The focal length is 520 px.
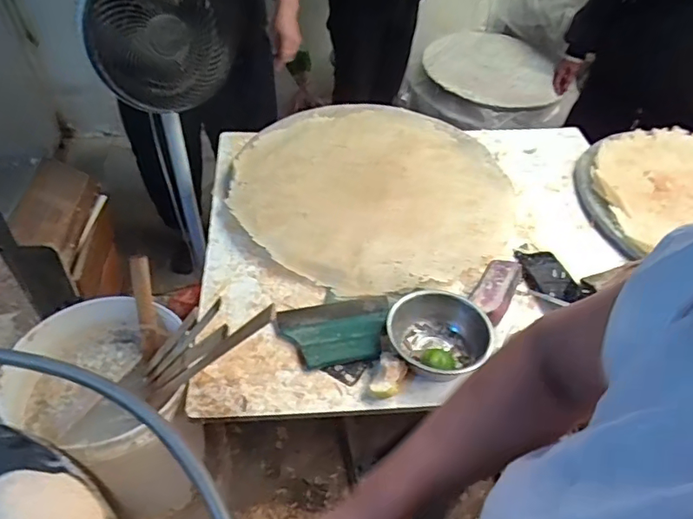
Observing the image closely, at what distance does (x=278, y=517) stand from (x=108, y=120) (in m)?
1.93

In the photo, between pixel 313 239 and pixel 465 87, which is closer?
pixel 313 239

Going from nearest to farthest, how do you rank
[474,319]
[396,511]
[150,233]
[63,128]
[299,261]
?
[396,511] < [474,319] < [299,261] < [150,233] < [63,128]

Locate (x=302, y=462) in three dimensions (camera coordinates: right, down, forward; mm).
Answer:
(-119, 548, 1410)

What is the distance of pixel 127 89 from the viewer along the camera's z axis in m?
1.01

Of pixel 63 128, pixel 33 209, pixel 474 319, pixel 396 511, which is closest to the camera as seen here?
pixel 396 511

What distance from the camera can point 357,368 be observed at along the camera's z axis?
840 millimetres

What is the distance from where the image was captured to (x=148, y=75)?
101.4 centimetres

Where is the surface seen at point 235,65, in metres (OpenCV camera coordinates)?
(-0.305, -0.535, 1.436)

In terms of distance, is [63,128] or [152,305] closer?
[152,305]

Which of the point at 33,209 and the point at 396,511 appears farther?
the point at 33,209

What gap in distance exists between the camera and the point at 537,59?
241.0 cm

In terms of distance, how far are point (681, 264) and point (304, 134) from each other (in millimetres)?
1141

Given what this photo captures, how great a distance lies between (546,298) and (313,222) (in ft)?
1.54

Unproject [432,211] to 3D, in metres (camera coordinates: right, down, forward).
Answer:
(0.179, -0.101, 1.094)

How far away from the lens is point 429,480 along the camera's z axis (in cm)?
42.0

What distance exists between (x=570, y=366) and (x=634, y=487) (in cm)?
19.2

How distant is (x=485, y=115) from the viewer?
194.3 centimetres

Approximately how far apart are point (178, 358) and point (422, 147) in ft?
2.42

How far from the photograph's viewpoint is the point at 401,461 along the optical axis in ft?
1.40

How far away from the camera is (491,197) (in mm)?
1131

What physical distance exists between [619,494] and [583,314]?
194 millimetres

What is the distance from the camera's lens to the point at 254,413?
2.534 feet
